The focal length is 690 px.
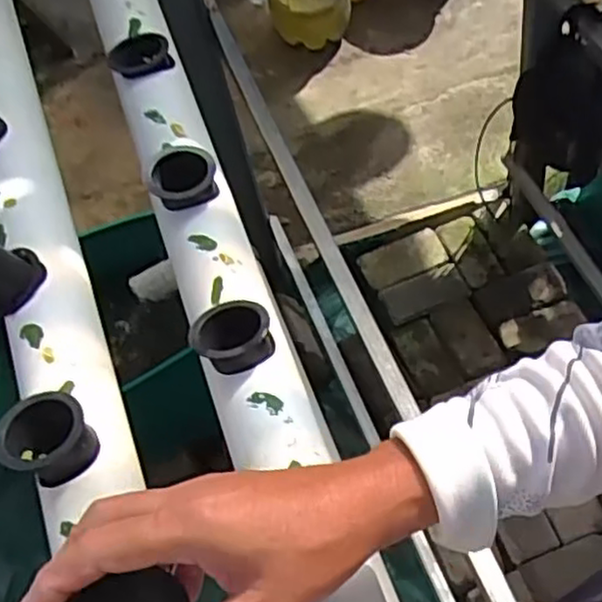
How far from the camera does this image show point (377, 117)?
7.351 ft

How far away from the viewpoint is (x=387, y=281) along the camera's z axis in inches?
67.98

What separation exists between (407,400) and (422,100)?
5.623 feet

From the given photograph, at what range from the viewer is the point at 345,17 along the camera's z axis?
2.45m

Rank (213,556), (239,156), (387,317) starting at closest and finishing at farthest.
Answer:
1. (213,556)
2. (239,156)
3. (387,317)

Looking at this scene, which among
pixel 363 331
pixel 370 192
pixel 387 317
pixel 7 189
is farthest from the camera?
pixel 370 192

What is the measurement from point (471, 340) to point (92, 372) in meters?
1.19

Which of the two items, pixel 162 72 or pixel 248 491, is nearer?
pixel 248 491

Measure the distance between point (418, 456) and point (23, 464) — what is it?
245 millimetres

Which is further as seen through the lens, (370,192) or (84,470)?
(370,192)

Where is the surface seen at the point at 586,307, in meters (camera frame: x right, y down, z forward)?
(0.700, 0.011, 1.606)

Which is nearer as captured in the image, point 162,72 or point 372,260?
point 162,72

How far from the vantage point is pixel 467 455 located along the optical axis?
0.937 ft

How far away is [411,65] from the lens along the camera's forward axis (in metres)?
2.41

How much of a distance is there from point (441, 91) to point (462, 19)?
1.390 feet

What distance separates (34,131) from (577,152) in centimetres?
105.6

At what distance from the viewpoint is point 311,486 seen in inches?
11.48

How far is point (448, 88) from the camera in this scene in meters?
2.34

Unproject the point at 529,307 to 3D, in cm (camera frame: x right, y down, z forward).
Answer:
(55.9, 1.4, 162.2)

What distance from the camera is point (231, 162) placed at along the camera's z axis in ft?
4.99

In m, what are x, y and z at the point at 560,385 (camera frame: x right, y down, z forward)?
(0.121, 0.038, 0.303)

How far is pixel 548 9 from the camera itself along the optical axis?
4.209 ft

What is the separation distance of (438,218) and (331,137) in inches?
20.15
